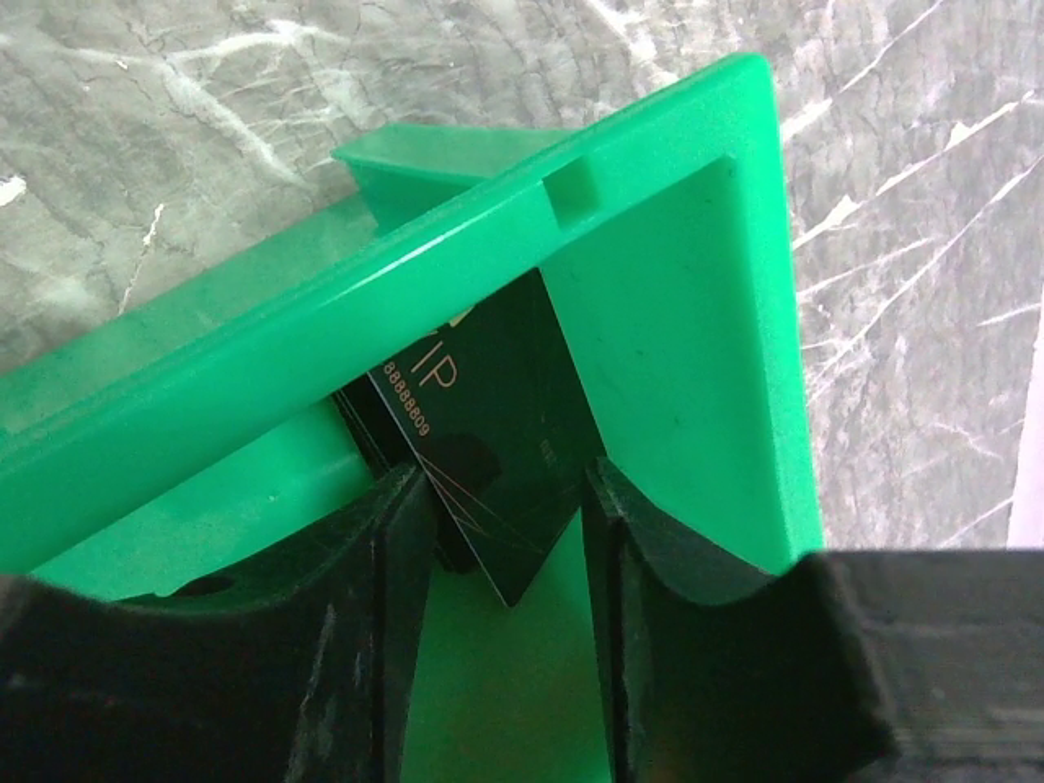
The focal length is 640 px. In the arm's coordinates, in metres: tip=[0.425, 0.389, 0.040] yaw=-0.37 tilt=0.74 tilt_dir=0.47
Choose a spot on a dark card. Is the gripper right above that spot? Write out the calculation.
Dark card: pixel (483, 400)
Spot straight below the gripper: (497, 441)
Gap right in the image ≈ -0.003 m
Gap up in the image ≈ 0.011 m
Image right, in the arm's axes = (cos(yaw), sin(yaw)) = (cos(-0.37), sin(-0.37)) = (0.932, -0.362)
Image up, in the arm's axes = (-sin(yaw), cos(yaw)) = (0.362, 0.932)
Move = gap right × image right + gap up × image up = -0.003 × (0.932, -0.362) + 0.011 × (0.362, 0.932) = (0.001, 0.011) m
Goal = tip + move = (0.425, 0.389) + (0.001, 0.011) = (0.426, 0.400) m
Length of the move = √(0.001² + 0.011²) = 0.011 m
Lined up (within 0.02 m)? 0.011 < 0.02, so yes
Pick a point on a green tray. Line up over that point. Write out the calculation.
Green tray: pixel (180, 439)
Spot straight below the gripper: (497, 441)
Gap right in the image ≈ -0.068 m
Gap up in the image ≈ 0.041 m
Image right, in the arm's axes = (cos(yaw), sin(yaw)) = (cos(-0.37), sin(-0.37)) = (0.932, -0.362)
Image up, in the arm's axes = (-sin(yaw), cos(yaw)) = (0.362, 0.932)
Move = gap right × image right + gap up × image up = -0.068 × (0.932, -0.362) + 0.041 × (0.362, 0.932) = (-0.049, 0.063) m
Goal = tip + move = (0.425, 0.389) + (-0.049, 0.063) = (0.376, 0.452) m
Length of the move = √((-0.049)² + 0.063²) = 0.080 m
Lined up before moving (within 0.02 m)? 0.080 ≥ 0.02, so no
